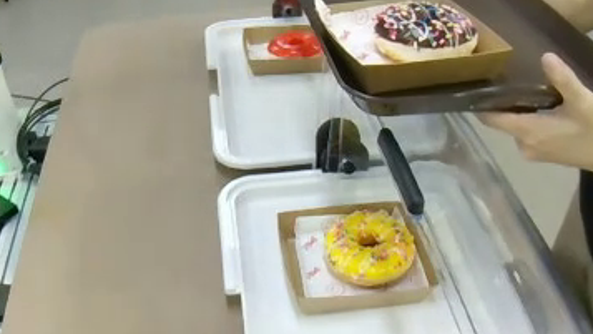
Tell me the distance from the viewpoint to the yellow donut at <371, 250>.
Maybe 60.0 centimeters.
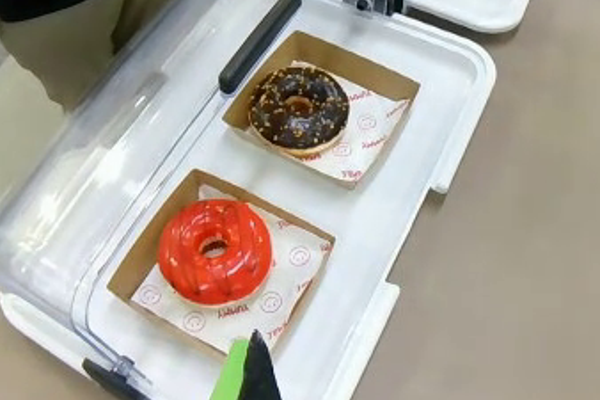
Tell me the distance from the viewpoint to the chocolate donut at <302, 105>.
Maybe 58.8 centimeters.
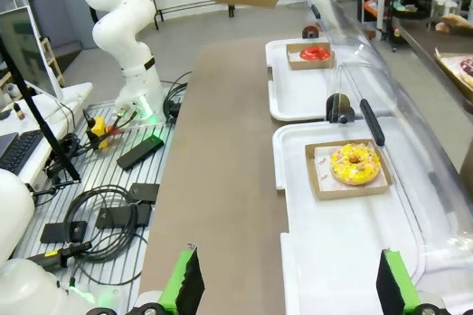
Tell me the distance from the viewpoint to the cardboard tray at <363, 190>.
Maybe 57.5 centimeters.
